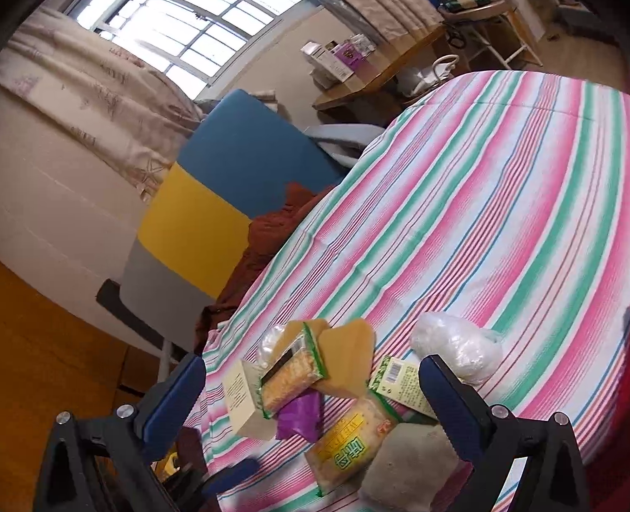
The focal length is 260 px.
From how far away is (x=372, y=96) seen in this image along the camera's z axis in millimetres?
723

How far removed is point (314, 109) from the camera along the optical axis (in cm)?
113.1

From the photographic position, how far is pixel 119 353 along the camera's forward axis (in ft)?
4.033

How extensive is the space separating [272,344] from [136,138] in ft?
3.684

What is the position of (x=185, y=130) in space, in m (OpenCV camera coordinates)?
(-0.549, -0.555, 0.912)

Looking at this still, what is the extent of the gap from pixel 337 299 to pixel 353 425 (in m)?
0.159

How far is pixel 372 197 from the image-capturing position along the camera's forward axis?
0.366 m

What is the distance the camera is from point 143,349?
4.657 feet

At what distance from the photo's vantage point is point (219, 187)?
0.901 meters

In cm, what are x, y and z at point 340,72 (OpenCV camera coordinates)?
(10.6, -77.8, 87.7)

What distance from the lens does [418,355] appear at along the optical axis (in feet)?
0.543

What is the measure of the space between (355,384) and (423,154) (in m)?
0.313

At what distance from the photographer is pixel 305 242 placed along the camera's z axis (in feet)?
1.416

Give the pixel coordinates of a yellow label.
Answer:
(350,447)

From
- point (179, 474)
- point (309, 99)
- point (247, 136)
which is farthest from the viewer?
point (309, 99)

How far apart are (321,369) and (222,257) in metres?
0.874

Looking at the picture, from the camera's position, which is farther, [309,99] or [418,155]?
[309,99]

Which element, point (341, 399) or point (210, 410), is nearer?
point (341, 399)

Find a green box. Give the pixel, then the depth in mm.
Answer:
(400,384), 160 mm
